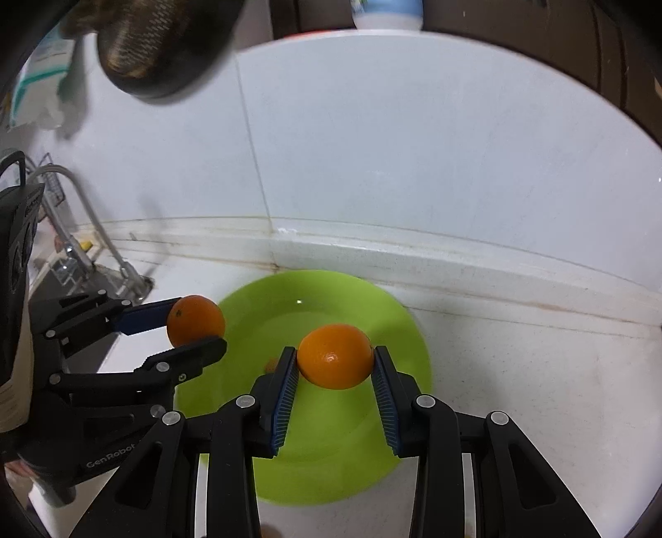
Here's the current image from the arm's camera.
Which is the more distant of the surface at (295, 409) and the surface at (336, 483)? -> The surface at (295, 409).
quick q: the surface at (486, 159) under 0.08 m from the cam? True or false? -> False.
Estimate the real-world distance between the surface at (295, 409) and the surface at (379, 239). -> 0.179 m.
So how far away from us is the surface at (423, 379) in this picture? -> 0.180 m.
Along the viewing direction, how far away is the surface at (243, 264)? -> 0.319 m.
